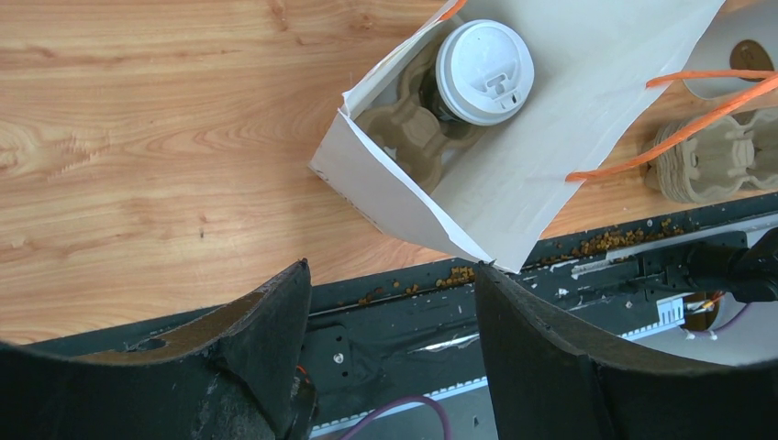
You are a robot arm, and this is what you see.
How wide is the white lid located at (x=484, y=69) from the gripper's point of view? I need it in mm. Roughly 87 millimeters.
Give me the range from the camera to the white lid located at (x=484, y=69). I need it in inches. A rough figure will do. I'd estimate 13 inches.
